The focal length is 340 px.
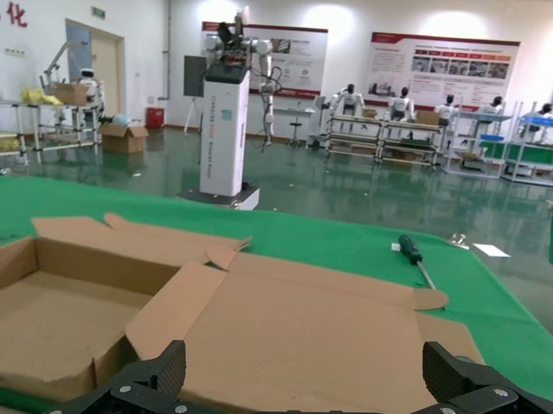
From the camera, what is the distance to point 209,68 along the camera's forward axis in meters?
2.466

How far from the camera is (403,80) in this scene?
6144 millimetres

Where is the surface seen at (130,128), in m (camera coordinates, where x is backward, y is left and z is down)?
(-5.156, 2.257, -1.242)

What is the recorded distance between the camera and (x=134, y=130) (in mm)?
5209

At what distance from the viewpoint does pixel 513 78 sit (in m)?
5.768

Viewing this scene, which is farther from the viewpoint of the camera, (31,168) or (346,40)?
(346,40)

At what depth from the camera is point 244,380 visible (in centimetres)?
27.7

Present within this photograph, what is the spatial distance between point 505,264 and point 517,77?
15.541 feet

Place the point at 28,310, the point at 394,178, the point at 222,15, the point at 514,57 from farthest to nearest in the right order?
the point at 222,15 → the point at 514,57 → the point at 394,178 → the point at 28,310

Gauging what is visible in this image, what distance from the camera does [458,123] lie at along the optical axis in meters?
5.845

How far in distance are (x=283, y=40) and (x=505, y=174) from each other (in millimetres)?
4624

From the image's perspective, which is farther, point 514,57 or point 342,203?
point 514,57

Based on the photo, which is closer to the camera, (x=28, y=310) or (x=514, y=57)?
(x=28, y=310)

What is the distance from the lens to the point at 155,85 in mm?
6894

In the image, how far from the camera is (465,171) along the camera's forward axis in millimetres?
5810

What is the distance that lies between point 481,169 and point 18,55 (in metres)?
7.336

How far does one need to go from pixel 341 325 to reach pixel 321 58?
669.3 cm

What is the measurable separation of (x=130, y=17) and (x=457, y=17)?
580.8 centimetres

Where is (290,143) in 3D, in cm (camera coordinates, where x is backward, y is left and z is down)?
(-674.2, -24.5, -130.3)

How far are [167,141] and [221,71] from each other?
4.078 m

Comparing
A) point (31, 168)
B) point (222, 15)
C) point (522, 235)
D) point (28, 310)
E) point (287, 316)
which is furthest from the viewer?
point (222, 15)

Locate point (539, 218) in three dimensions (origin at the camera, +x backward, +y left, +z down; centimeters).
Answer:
(-383.1, -299.0, 11.0)

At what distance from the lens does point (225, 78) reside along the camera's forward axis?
2.424 m
